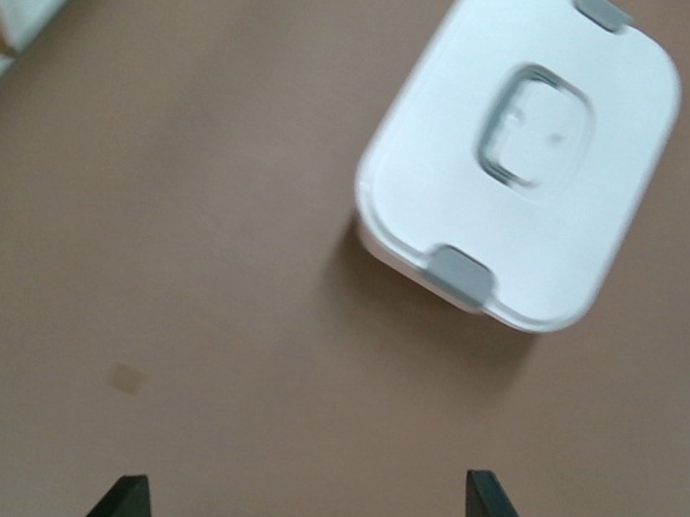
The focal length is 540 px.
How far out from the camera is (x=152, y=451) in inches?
20.77

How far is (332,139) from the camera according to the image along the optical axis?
0.62 meters

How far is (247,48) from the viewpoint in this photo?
2.055ft

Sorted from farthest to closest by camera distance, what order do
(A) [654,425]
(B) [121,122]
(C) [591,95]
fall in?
(A) [654,425], (B) [121,122], (C) [591,95]

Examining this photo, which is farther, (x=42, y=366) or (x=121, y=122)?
(x=121, y=122)

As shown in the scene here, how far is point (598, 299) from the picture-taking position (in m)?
0.65

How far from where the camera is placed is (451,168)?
480 mm

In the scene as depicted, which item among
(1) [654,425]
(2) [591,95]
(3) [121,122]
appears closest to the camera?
(2) [591,95]

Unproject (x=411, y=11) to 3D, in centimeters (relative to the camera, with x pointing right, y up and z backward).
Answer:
(8.2, 30.7, -67.5)

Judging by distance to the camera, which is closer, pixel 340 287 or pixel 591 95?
pixel 591 95

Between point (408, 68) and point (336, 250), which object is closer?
point (336, 250)

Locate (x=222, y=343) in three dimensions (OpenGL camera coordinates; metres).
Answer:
(-0.129, -0.090, -0.559)

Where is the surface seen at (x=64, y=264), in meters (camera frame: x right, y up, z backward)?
(-0.289, -0.006, -0.546)

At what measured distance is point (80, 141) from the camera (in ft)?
1.88

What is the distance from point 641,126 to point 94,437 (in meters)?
0.62

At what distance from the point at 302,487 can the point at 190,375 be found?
164mm

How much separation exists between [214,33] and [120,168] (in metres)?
0.19

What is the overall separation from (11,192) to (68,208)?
5.8 cm

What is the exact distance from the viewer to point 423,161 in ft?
1.56

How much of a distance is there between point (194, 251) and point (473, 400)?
13.75 inches

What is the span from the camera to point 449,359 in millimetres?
601

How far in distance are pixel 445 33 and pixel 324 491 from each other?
469mm

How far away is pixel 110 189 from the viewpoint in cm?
56.9
